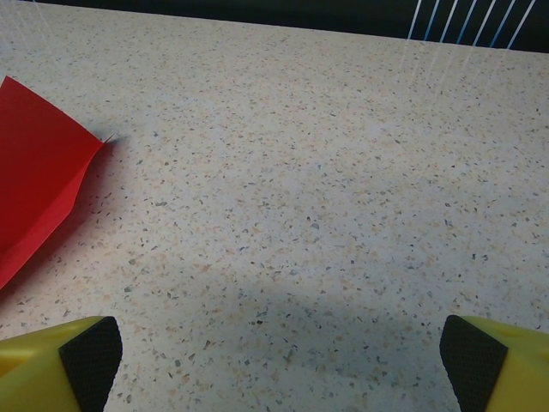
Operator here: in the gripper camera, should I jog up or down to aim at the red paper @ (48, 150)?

Up.

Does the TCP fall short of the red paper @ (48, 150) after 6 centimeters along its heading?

Yes.

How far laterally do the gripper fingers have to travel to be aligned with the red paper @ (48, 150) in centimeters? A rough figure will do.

Left 15 centimeters.

